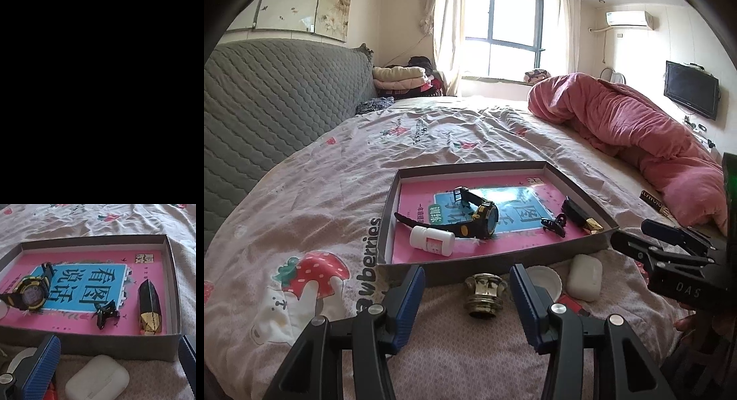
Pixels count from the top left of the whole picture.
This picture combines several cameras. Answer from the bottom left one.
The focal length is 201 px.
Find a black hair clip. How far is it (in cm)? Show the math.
Location: (106, 315)
Opposite edges: (97, 316), (117, 310)
Size in pixels = sqrt((117 - 97)**2 + (316 - 310)**2) = 21 px
True size ~ 2.4 cm
Distance from the camera = focal length * true size / size in pixels = 201 * 2.4 / 21 = 23.0 cm
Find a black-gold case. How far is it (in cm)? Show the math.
Location: (149, 304)
Opposite edges: (139, 307), (160, 306)
Size in pixels = sqrt((160 - 139)**2 + (307 - 306)**2) = 21 px
True size ~ 2.2 cm
Distance from the camera = focal length * true size / size in pixels = 201 * 2.2 / 21 = 21.1 cm
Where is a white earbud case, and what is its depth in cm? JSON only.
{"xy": [97, 384], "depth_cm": 16.0}
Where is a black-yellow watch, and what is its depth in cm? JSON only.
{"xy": [29, 294], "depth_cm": 23.5}
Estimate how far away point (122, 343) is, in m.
0.17
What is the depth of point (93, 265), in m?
0.33
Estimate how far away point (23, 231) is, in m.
0.51
